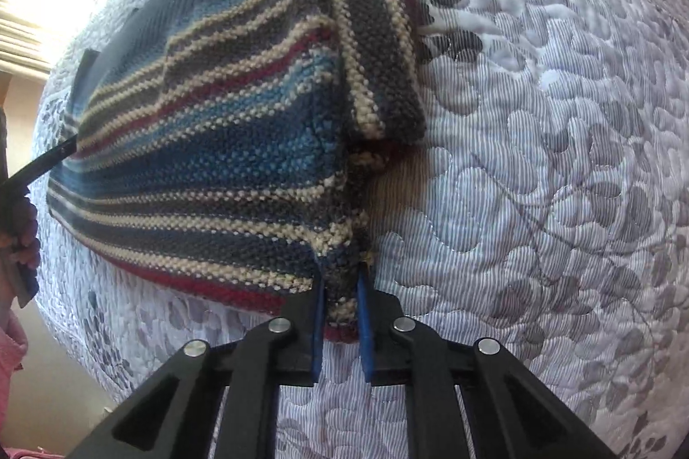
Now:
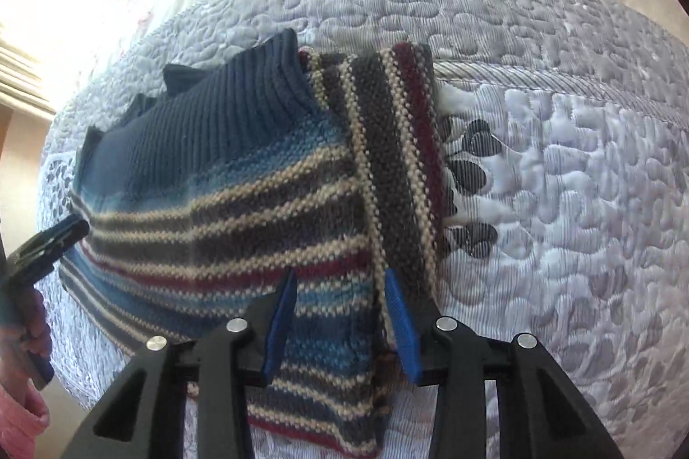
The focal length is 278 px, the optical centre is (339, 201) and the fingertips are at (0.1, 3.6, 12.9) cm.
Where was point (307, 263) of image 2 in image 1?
[272, 61]
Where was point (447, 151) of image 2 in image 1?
out of view
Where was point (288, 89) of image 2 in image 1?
out of view
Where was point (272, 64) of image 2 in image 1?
out of view
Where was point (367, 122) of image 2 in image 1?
out of view
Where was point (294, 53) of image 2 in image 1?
out of view
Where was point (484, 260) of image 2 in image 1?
[472, 64]
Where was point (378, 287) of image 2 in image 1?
[347, 66]
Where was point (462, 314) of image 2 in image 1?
[455, 123]
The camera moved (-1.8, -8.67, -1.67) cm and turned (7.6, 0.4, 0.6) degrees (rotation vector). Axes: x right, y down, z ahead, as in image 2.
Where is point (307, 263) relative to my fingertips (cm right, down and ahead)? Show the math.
Match in image 1: (272, 61)
Lens distortion: too large to triangulate
Depth by eye: about 14.5 cm
Right of the camera = (x - centre x) * depth / focal length = (307 - 339) * 14.5 / 278 = -1.7 cm
Down from the camera = (y - centre y) * depth / focal length = (263 - 201) * 14.5 / 278 = 3.2 cm
Offset = (right, down, depth) - fingertips = (-1.7, 3.2, 14.5) - (0.1, 3.6, 12.9) = (-1.8, -0.4, 1.6) cm
Is that point where the fingertips would close? no
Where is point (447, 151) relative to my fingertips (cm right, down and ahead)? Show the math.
Match in image 1: out of view, so can't triangulate
Depth by eye: about 15.4 cm
Right of the camera: about 6.4 cm
Down from the camera: about -2.9 cm
Offset = (right, down, depth) - fingertips = (6.4, -2.9, 15.4) - (0.1, 3.6, 12.9) = (6.3, -6.5, 2.5) cm
Is that point where the fingertips would close? no
